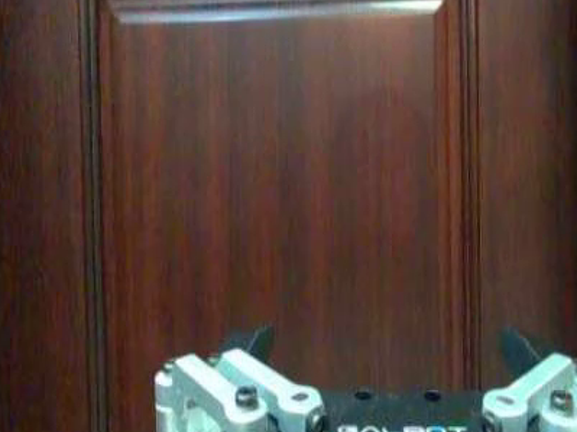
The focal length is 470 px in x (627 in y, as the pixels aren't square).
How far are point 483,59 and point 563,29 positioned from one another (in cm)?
9.2

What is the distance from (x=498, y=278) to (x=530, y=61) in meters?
0.185

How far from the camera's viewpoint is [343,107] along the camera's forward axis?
517mm

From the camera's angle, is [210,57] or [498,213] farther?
[210,57]

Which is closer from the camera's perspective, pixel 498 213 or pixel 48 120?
pixel 498 213

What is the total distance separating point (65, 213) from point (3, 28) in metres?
0.170

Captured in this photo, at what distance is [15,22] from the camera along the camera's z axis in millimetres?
570

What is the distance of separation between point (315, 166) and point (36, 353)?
0.353 metres

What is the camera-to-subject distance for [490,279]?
497 millimetres

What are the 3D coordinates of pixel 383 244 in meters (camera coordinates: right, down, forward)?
(0.108, 0.024, 0.517)

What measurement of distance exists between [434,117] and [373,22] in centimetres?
10.5

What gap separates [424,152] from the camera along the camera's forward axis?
19.86 inches

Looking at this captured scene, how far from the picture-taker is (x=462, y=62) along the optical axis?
49.3 centimetres

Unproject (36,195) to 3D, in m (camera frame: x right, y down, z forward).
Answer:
(-0.277, -0.018, 0.575)

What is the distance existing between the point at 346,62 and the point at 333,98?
0.110ft

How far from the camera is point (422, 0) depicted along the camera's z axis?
0.498 m

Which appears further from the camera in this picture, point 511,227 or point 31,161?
point 31,161

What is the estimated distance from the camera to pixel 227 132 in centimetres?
54.0

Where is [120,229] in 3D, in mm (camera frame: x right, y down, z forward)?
(-184, 10, 564)

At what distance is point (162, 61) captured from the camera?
21.59 inches

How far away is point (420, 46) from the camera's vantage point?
19.70 inches
